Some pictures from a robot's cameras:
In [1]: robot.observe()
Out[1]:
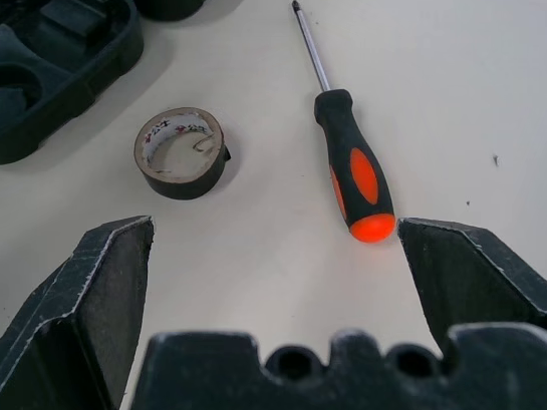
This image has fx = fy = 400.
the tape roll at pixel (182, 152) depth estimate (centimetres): 23.2
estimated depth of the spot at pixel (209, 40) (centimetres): 27.6
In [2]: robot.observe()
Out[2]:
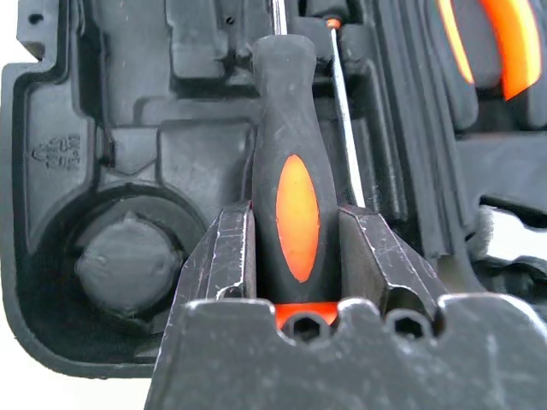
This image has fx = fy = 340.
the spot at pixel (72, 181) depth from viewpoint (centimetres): 11.4
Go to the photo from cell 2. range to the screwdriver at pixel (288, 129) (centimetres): 9.0
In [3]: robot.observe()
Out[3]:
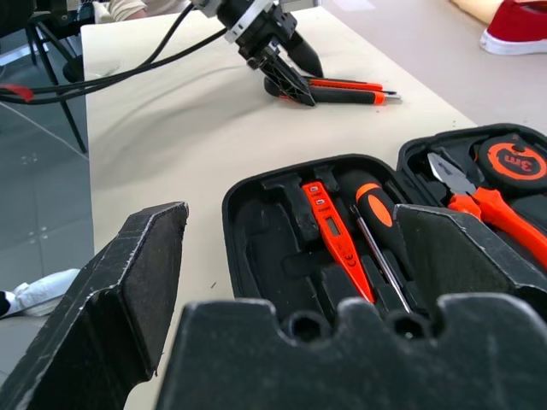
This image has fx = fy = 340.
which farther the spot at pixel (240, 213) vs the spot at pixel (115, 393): spot at pixel (240, 213)
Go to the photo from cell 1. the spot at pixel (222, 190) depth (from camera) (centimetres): 22.7
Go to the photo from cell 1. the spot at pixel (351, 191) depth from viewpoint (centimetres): 19.5
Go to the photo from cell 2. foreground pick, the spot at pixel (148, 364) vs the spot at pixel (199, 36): spot at pixel (148, 364)
